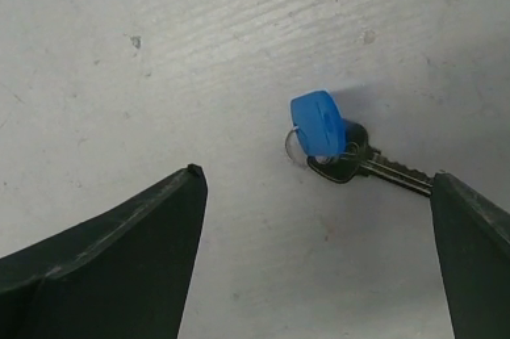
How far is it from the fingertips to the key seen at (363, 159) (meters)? About 0.055m straight-line.
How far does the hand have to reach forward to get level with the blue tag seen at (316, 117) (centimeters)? Something like 3.0cm.
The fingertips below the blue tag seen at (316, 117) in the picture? Yes.
